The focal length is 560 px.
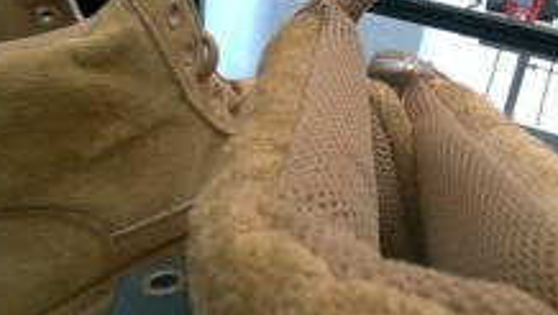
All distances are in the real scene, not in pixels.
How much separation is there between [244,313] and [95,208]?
0.134m

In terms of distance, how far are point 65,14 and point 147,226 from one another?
0.085 meters

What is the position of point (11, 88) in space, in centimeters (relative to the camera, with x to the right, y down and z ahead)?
(-6.4, -1.7, 14.3)

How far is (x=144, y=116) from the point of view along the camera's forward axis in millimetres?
178

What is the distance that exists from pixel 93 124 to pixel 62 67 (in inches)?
0.74

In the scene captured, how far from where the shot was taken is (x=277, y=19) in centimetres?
175.0

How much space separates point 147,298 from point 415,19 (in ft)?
3.140

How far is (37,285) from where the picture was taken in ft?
0.578

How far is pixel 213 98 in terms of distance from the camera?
21.9cm

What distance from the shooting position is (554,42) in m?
0.856

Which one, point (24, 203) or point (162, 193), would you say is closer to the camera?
point (24, 203)

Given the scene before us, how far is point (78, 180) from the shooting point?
0.169 meters

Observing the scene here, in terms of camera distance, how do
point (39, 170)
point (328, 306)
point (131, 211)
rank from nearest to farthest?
point (328, 306) → point (39, 170) → point (131, 211)

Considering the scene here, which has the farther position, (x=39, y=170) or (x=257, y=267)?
(x=39, y=170)

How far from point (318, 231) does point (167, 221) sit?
160 millimetres

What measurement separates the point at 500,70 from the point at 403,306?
174.3cm

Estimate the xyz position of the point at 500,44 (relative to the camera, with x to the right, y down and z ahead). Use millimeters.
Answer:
(377, -192, 907)

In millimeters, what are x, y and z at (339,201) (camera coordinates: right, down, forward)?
(7, 5, 67)

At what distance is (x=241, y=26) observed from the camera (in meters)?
1.819

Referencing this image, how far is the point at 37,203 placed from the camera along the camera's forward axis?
16.4 centimetres

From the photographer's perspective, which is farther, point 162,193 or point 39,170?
point 162,193

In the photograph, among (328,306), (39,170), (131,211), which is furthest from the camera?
(131,211)

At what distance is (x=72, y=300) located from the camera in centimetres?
19.8
